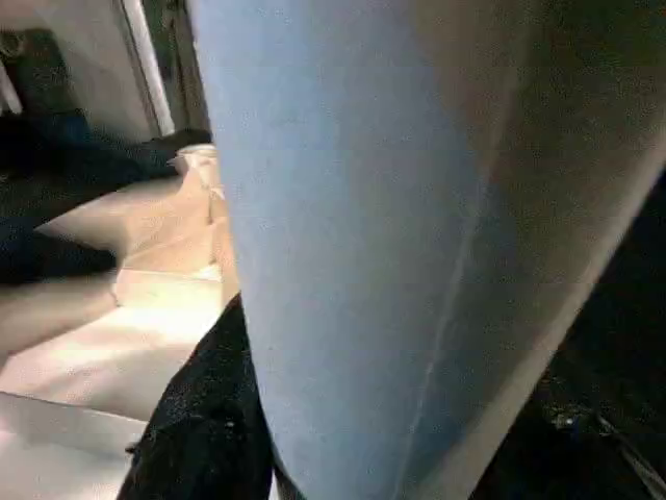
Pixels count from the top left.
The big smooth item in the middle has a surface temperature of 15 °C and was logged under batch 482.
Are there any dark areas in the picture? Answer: Yes, there are.
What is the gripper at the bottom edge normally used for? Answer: Grasping and holding things
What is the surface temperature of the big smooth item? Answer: Its surface temperature is 15 °C.
Are the camera and the point located at (x=395, y=240) less than 1.9 cm apart? Answer: no
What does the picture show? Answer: A blurry close-up of a large, smooth, pale bluish-grey object, with brightly lit cream-coloured surfaces to its left.
